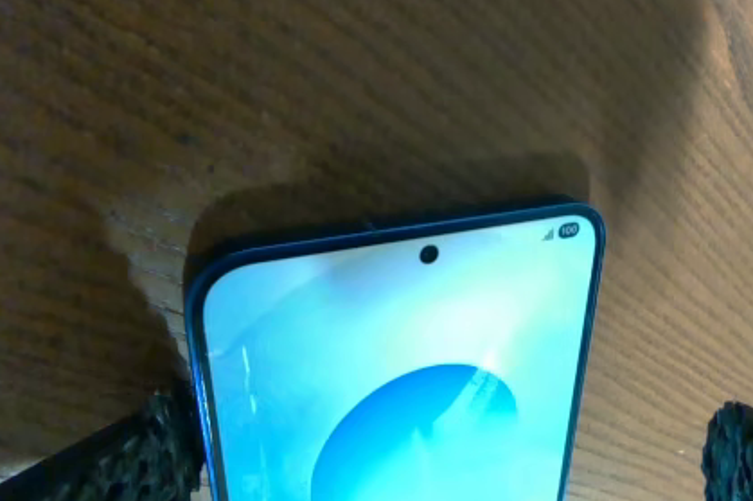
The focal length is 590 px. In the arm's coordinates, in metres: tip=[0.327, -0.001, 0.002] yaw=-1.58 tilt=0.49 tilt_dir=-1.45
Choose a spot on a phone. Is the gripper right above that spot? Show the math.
Phone: pixel (390, 338)
Spot straight below the gripper: (411, 394)
Offset right in the picture ~ -0.004 m
Offset up in the picture ~ 0.013 m
Picture right, in the arm's axes = (cos(yaw), sin(yaw)) = (cos(-1.58), sin(-1.58)) = (-0.009, -1.000)
Picture up, in the arm's axes = (-sin(yaw), cos(yaw)) = (1.000, -0.009)
Move = offset right * picture right + offset up * picture up = -0.004 * (-0.009, -1.000) + 0.013 * (1.000, -0.009) = (0.013, 0.004) m
Target = tip + move = (0.327, -0.001) + (0.013, 0.004) = (0.340, 0.003) m
Length of the move = sqrt(0.013**2 + 0.004**2) = 0.014 m
Lined up (within 0.02 m)? 0.014 < 0.02, so yes
